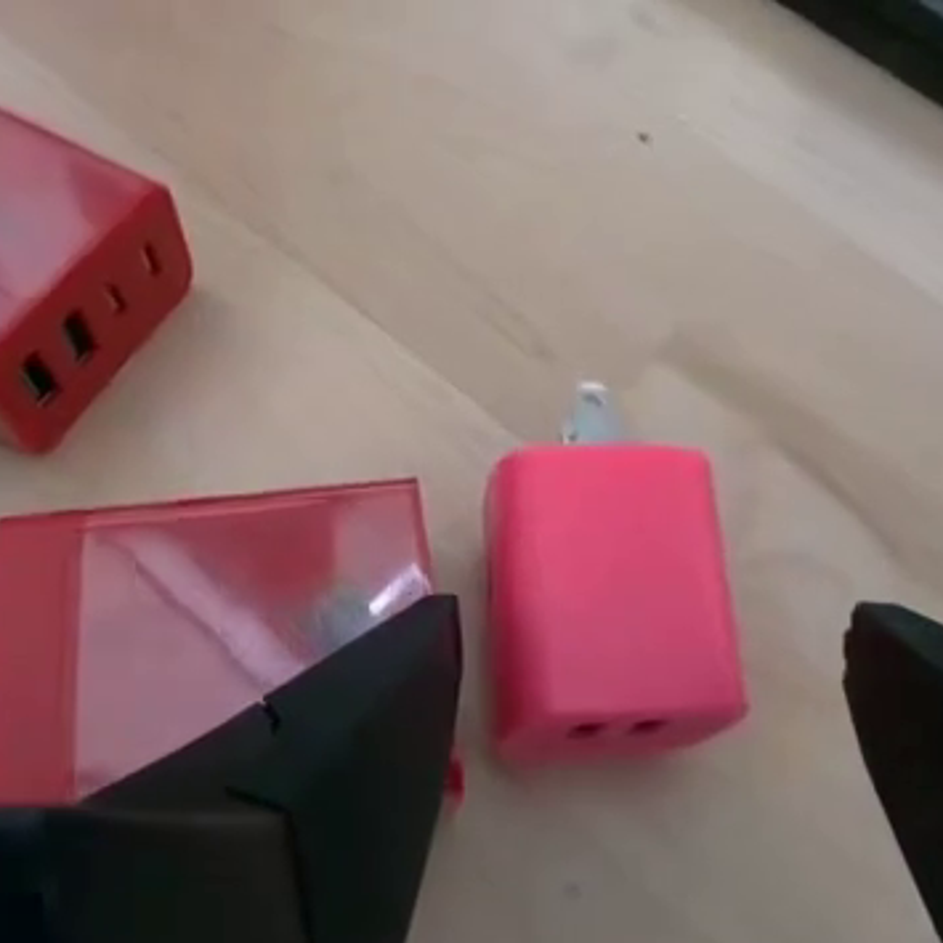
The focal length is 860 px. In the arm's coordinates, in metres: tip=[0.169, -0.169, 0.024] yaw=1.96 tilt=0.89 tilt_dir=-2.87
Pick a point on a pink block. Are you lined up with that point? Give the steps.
Pink block: pixel (604, 609)
Spot straight below the gripper: (647, 630)
Error right in the image ≈ -0.006 m
Error up in the image ≈ 0.003 m
Image right, in the arm's axes = (cos(yaw), sin(yaw)) = (cos(1.96), sin(1.96)) = (-0.379, 0.925)
Image up, in the arm's axes = (-sin(yaw), cos(yaw)) = (-0.925, -0.379)
Move = error right × image right + error up × image up = -0.006 × (-0.379, 0.925) + 0.003 × (-0.925, -0.379) = (-0.001, -0.007) m
New position = tip + move = (0.169, -0.169) + (-0.001, -0.007) = (0.168, -0.176) m
Distance to move = √((-0.001)² + (-0.007)²) = 0.007 m
Lined up (within 0.02 m)? 0.007 < 0.02, so yes
